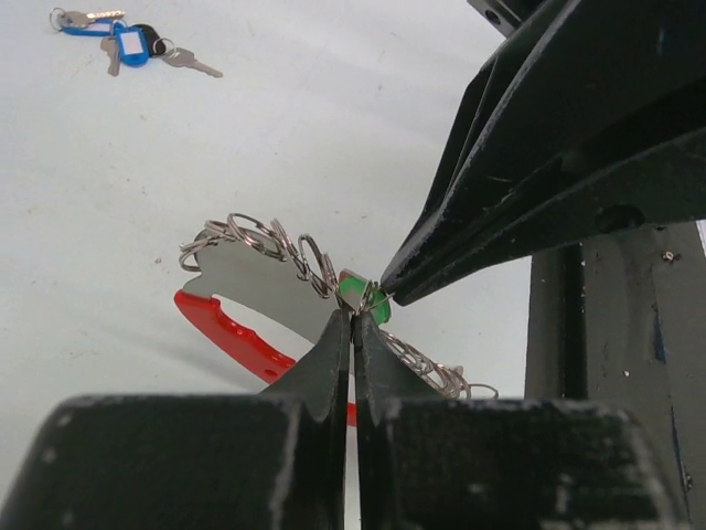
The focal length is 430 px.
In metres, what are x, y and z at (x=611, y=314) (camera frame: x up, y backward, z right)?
(-0.034, -0.323, 0.192)

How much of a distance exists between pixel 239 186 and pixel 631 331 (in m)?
0.311

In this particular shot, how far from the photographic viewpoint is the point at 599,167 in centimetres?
9.2

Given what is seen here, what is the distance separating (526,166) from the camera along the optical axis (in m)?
0.102

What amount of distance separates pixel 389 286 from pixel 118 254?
204mm

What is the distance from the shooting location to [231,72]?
0.387 metres

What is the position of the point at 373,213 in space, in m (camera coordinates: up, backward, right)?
(0.042, -0.333, 0.013)

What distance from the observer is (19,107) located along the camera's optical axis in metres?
0.317

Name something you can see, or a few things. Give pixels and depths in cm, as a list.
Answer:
- green-headed little metal key [364,296]: 16.2 cm

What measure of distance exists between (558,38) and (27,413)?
271 mm

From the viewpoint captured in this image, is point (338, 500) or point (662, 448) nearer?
point (338, 500)

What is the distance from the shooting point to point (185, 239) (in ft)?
0.946

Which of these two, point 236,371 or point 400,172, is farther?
point 400,172

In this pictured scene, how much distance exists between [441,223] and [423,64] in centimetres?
39.3

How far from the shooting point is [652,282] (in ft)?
1.141

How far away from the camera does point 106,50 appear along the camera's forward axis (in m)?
0.367

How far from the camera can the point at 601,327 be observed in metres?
0.314

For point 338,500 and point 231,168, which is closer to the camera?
point 338,500
